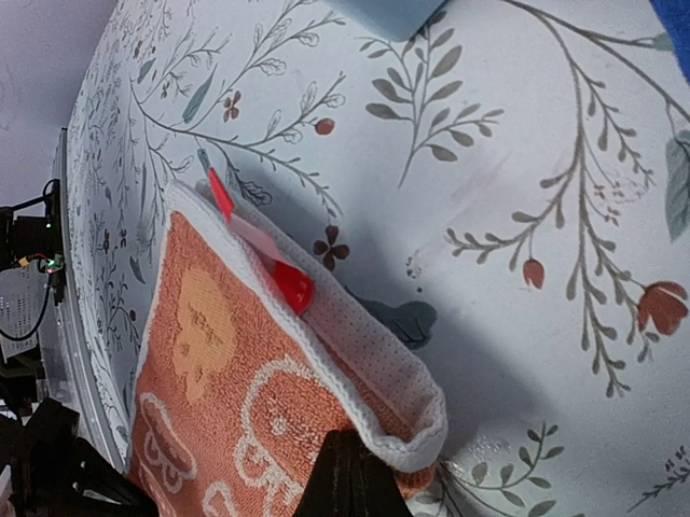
Need depth of pixel (604, 25) from the camera. Answer: Around 60 mm
Verify: pixel (110, 472) has smaller depth from the camera than pixel (328, 18). Answer: No
How far off is pixel (465, 147) from whoever took this picture? Answer: Around 84 mm
Camera-wise, pixel (127, 73) or pixel (491, 296), which is closer? Answer: Pixel (491, 296)
Give me the depth of pixel (350, 227). Answer: Around 104 mm
how far apart pixel (110, 472) and pixel (350, 227) Answer: Around 251 mm
